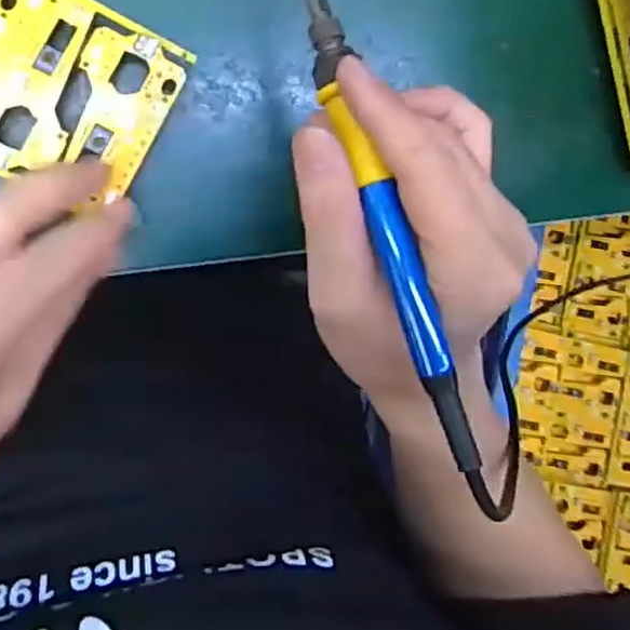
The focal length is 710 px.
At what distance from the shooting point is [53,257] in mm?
231

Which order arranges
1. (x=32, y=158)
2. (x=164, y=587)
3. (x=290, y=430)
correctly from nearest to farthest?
1. (x=32, y=158)
2. (x=164, y=587)
3. (x=290, y=430)

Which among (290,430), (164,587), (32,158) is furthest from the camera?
(290,430)

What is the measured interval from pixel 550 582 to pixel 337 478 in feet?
0.421

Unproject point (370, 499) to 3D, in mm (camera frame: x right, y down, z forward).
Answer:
(25, 79, 351)

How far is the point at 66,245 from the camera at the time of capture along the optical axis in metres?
0.237

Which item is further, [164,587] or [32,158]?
[164,587]

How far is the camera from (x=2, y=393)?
23.7cm

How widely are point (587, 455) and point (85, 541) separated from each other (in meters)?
0.546

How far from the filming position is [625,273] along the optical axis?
29.48 inches

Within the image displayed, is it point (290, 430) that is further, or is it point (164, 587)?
point (290, 430)

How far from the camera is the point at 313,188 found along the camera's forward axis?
24.3 centimetres

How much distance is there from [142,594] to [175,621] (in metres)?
0.016

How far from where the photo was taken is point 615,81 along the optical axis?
333 mm

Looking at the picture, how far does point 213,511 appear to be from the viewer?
14.42 inches

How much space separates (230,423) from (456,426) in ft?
0.485

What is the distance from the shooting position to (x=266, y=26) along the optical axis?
0.984 ft

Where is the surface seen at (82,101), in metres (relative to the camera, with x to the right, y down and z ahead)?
(-0.094, -0.087, 0.274)

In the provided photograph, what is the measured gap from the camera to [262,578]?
12.57 inches

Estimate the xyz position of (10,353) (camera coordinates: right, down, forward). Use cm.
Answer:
(-9.4, 1.0, 22.5)

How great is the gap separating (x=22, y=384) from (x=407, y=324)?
13.0cm

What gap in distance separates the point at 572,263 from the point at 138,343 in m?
0.509
